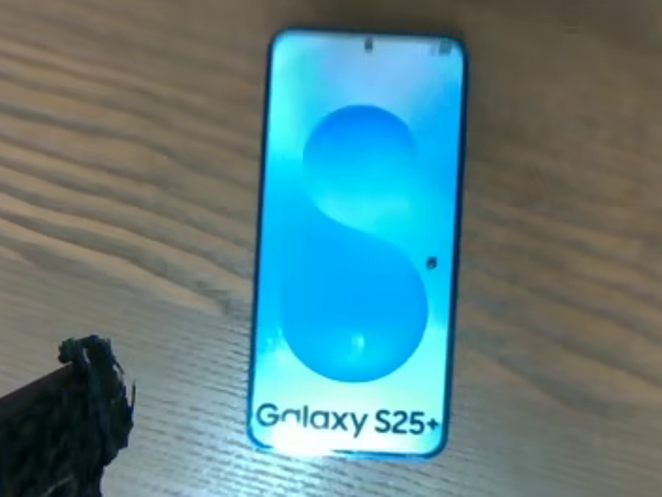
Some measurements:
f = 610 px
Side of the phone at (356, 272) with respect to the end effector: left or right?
left
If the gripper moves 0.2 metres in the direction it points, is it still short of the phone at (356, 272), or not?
No.
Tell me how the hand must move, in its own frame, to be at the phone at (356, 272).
0.020 metres to the left, 0.056 metres down, 0.118 metres forward.
